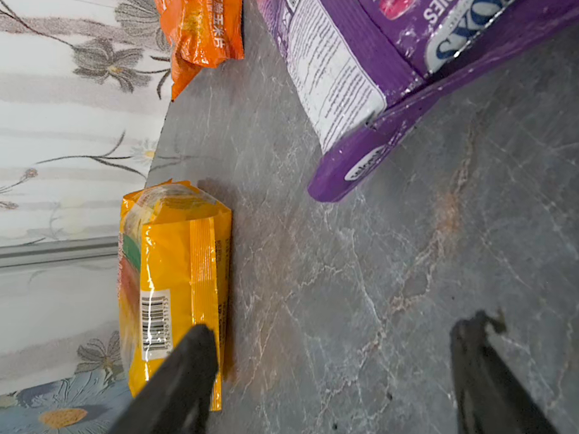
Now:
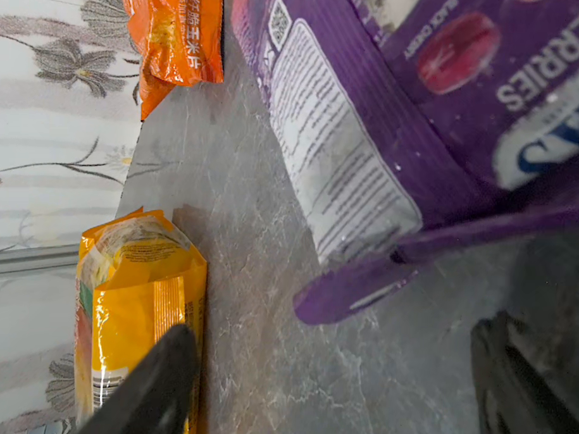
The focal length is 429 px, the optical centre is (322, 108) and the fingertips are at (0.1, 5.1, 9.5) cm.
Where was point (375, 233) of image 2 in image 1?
[359, 120]
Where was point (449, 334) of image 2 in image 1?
[409, 185]
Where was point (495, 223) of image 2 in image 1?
[429, 90]
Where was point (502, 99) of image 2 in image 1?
[426, 17]
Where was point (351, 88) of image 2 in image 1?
[341, 26]
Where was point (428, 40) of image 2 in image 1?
out of view
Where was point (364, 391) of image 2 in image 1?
[356, 251]
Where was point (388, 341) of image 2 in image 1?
[372, 208]
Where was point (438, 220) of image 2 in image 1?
[396, 100]
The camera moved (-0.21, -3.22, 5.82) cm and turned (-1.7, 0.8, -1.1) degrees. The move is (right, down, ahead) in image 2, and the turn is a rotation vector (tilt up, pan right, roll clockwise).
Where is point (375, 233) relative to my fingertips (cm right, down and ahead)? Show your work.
In image 1: (359, 120)
Lens distortion: small
With the camera's turn undone = (359, 120) rotated by (1.7, -0.8, 1.1) degrees = (353, 108)
Parallax in y = 108 − 233 = -125 px
Pixels from centre = 108 − 108 = 0 px
Depth = (focal length × move down − pixels from centre × move ahead) / parallax = (429 × (-3.22) − 0 × 5.82) / (-125) = (-1381.38 − 0) / (-125) = -1381.38 / (-125) = 11.1 cm
Right of the camera ≈ 1.4 cm
Down from the camera ≈ 3.0 cm
Offset = (right, down, depth) − fingertips = (1.4, 3.0, 11.1) − (0.1, 5.1, 9.5) = (1.3, -2.1, 1.6) cm
Between the fingers? no
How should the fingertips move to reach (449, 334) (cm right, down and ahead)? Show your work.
In image 1: (409, 185)
Lens distortion: small
With the camera's turn undone = (409, 185) rotated by (1.7, -0.8, 1.1) degrees = (401, 173)
Parallax in y = 173 − 334 = -161 px
Pixels from centre = 173 − 108 = 65 px
Depth = (focal length × move down − pixels from centre × move ahead) / parallax = (429 × (-3.22) − 65 × 5.82) / (-161) = (-1381.38 − 378.3) / (-161) = -1759.68 / (-161) = 10.9 cm
Right of the camera ≈ 3.2 cm
Down from the camera ≈ 5.4 cm
Offset = (right, down, depth) − fingertips = (3.2, 5.4, 10.9) − (0.1, 5.1, 9.5) = (3.1, 0.3, 1.4) cm
Between the fingers? maybe
